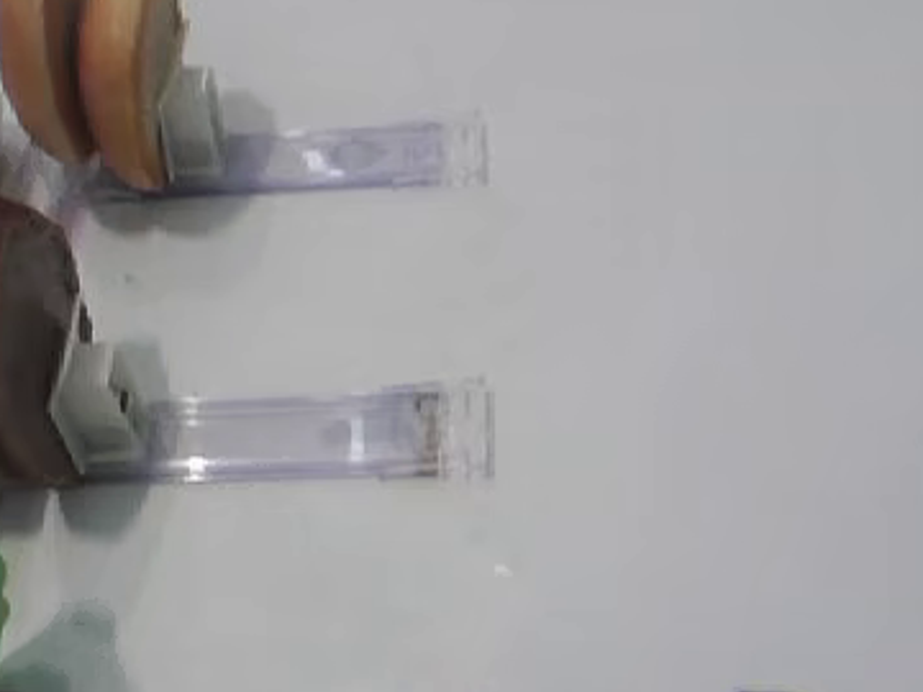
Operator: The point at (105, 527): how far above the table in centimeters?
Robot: 0.0 centimeters.
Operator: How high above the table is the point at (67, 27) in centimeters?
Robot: 7.6 centimeters.
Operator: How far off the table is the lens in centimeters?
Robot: 33.2 centimeters.
